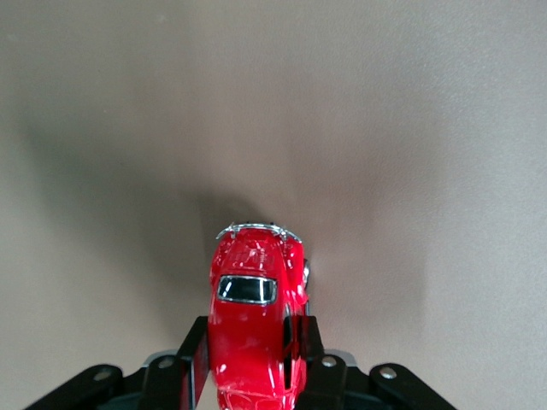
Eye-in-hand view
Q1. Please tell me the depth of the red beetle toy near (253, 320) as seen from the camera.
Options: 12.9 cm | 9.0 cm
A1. 12.9 cm

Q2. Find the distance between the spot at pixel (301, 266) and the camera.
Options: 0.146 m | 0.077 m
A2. 0.146 m

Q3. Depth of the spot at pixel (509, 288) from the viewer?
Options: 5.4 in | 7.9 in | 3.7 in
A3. 5.4 in

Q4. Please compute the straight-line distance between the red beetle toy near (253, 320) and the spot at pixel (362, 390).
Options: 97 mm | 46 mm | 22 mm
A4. 46 mm

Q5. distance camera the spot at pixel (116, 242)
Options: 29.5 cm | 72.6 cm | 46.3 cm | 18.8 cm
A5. 18.8 cm

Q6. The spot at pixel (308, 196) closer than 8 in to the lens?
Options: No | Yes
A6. Yes

